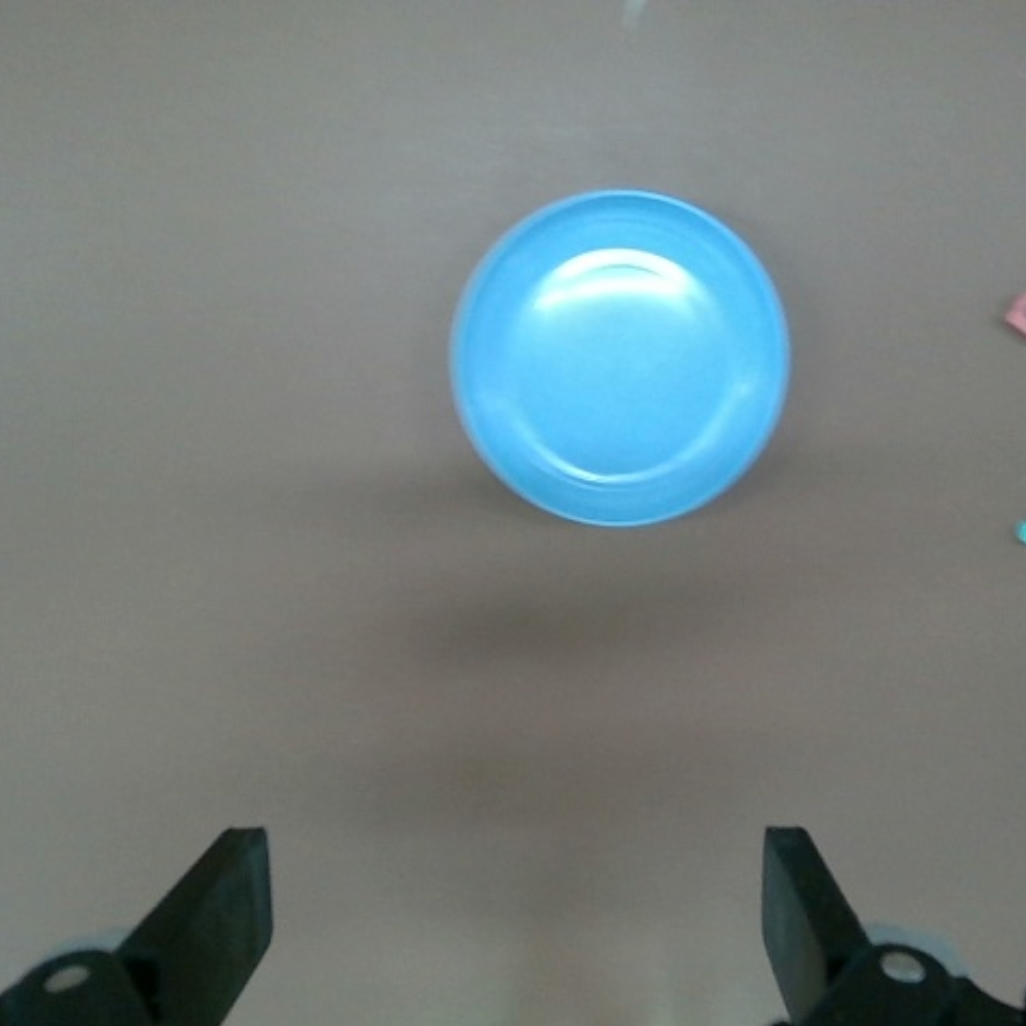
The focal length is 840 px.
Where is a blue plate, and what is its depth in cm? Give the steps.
Pixel: (620, 362)
Endpoints: (501, 477), (739, 238)
Span in the image = √((739 - 501)² + (477 - 238)²) = 337 px
Actual span ≈ 19.8 cm
Depth = focal length · actual span / span in the image = 840 · 19.8 / 337 = 49.4 cm
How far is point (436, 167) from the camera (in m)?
0.49
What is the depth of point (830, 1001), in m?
0.10
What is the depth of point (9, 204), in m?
0.50
